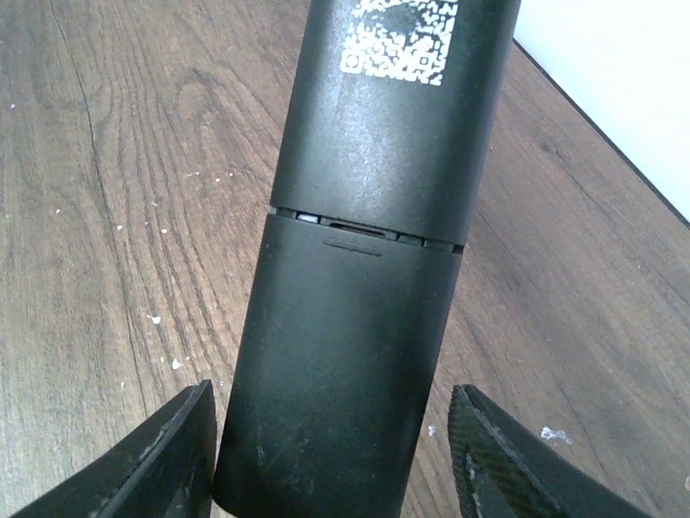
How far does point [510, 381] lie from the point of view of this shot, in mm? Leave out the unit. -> 297
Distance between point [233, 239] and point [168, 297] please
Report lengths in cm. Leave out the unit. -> 6.2
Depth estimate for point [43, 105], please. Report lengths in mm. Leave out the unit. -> 338
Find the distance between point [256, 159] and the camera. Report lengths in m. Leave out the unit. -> 0.355
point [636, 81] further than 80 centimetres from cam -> No
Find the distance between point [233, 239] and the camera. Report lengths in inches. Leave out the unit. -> 12.2
